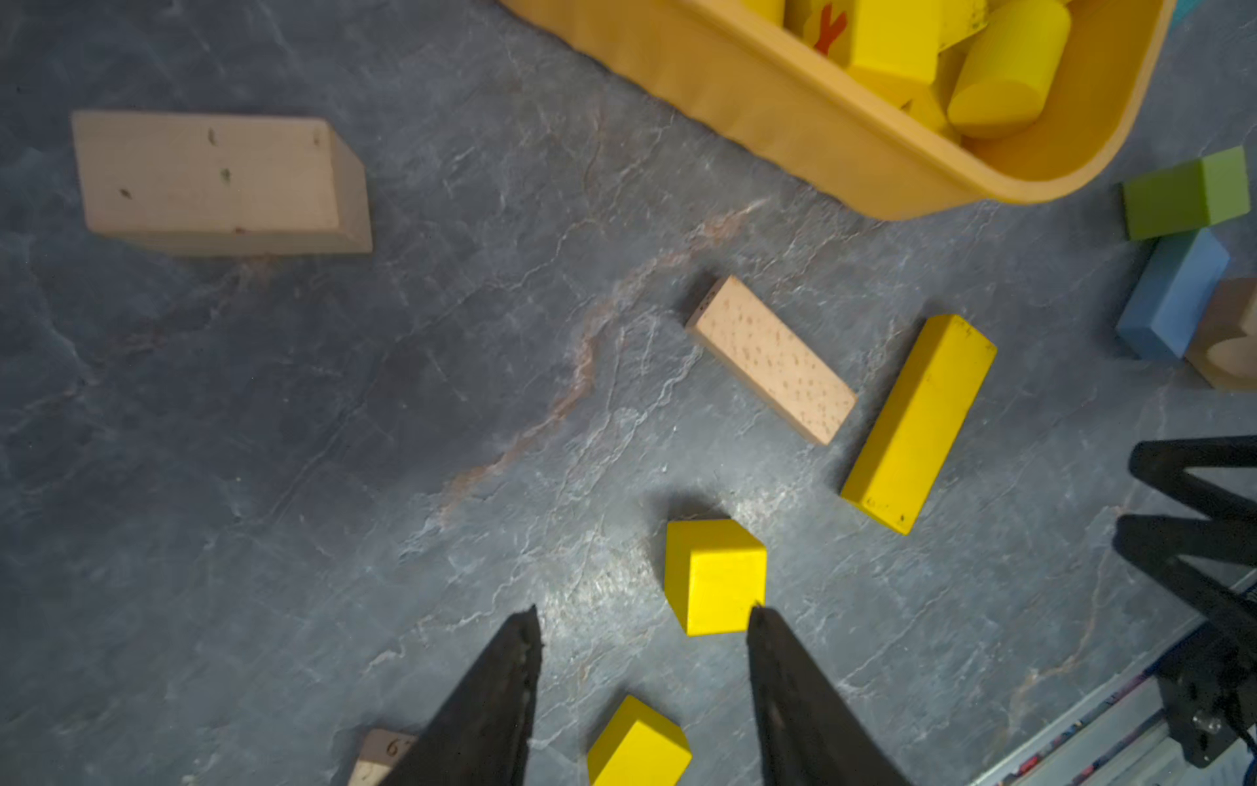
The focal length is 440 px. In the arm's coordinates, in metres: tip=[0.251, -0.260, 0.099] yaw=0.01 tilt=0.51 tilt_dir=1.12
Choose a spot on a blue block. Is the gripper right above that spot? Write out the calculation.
Blue block: at (1141, 325)
Spot straight below the gripper: (582, 516)
Offset right in the image ≈ 0.282 m
Offset up in the image ≈ 0.077 m
Image right, in the arm's axes = (cos(yaw), sin(yaw)) = (cos(0.01), sin(0.01)) = (1.000, 0.010)
Image up, in the arm's axes = (-sin(yaw), cos(yaw)) = (-0.010, 1.000)
Move = offset right · image right + offset up · image up = 0.282 · (1.000, 0.010) + 0.077 · (-0.010, 1.000) = (0.281, 0.080) m
Target = tip + move = (0.251, -0.260) + (0.281, 0.080) = (0.532, -0.180) m
Length of the move = √(0.281² + 0.080²) = 0.292 m
Lined up (within 0.02 m)? 0.292 ≥ 0.02, so no
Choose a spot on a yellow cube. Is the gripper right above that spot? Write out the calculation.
Yellow cube: at (717, 558)
Spot straight below the gripper: (582, 516)
Offset right in the image ≈ 0.045 m
Offset up in the image ≈ -0.007 m
Image right, in the arm's axes = (cos(yaw), sin(yaw)) = (cos(0.01), sin(0.01)) = (1.000, 0.010)
Image up, in the arm's axes = (-sin(yaw), cos(yaw)) = (-0.010, 1.000)
Move = offset right · image right + offset up · image up = 0.045 · (1.000, 0.010) + (-0.007) · (-0.010, 1.000) = (0.045, -0.007) m
Target = tip + move = (0.251, -0.260) + (0.045, -0.007) = (0.296, -0.267) m
Length of the move = √(0.045² + (-0.007)²) = 0.046 m
Lined up (within 0.02 m)? 0.046 ≥ 0.02, so no
